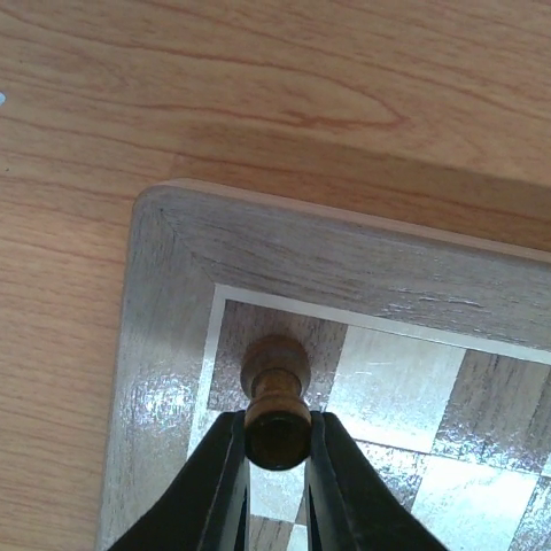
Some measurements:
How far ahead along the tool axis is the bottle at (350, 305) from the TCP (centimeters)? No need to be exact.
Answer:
bottle not found
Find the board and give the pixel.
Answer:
(160, 346)
